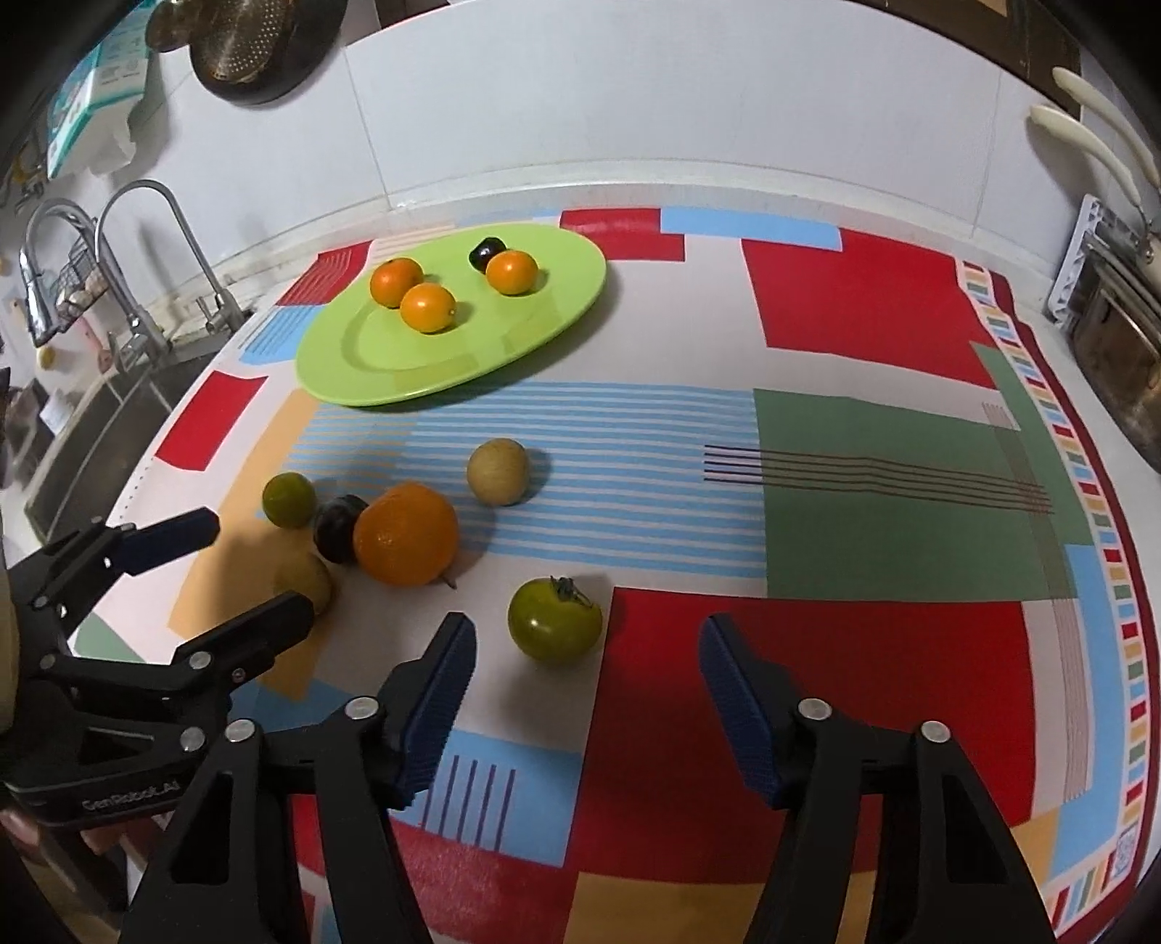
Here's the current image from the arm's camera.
If the arm swaps the places of the green tomato at (x=554, y=624) and the dark fruit at (x=336, y=519), which way does the green tomato at (x=554, y=624) travel in the image, left or right?
left
Suppose the green tomato at (x=554, y=624) was accidentally set down in the dark fruit at (x=336, y=519)'s spot. To return it, should it go left or right in this view?
right
